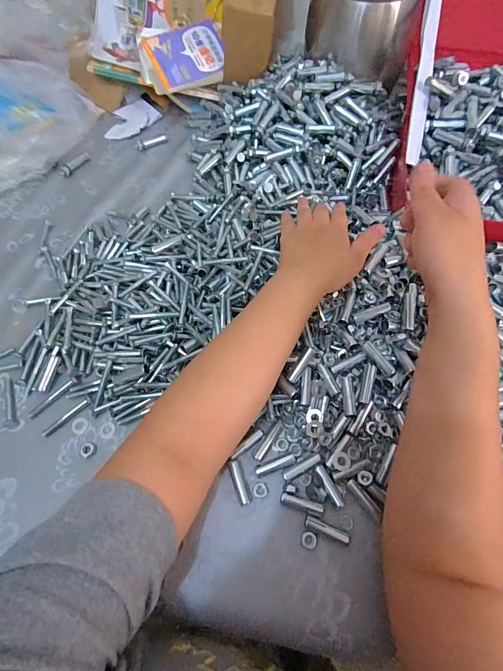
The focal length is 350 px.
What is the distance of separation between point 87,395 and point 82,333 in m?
0.082

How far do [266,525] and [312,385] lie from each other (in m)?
0.134

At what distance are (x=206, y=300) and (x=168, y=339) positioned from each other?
0.060 metres

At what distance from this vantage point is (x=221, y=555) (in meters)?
0.299

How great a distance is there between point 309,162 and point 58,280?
14.74 inches

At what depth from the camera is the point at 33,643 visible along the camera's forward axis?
0.170 m

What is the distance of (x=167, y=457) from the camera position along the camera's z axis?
0.887 feet

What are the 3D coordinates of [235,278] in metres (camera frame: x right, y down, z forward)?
(-0.018, -0.062, 0.381)

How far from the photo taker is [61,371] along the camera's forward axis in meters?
0.375

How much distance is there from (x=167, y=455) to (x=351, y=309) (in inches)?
9.07

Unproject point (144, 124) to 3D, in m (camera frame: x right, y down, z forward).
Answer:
(-0.183, -0.361, 0.593)

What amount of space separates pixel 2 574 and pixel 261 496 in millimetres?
194

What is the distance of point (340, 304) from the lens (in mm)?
371

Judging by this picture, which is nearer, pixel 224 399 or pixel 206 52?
pixel 224 399

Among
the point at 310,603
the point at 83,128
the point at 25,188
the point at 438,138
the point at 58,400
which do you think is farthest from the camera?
the point at 83,128

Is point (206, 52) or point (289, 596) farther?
point (206, 52)

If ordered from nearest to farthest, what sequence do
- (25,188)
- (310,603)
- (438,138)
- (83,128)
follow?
(310,603) → (438,138) → (25,188) → (83,128)

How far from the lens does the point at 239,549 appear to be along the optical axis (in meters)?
0.302

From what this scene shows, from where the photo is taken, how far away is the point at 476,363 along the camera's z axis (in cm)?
23.1

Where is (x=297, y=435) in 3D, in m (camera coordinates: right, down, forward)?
(0.046, 0.099, 0.343)

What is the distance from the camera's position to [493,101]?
1.435 ft

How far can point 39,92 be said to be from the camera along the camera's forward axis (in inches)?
22.77

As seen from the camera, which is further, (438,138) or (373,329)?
(438,138)
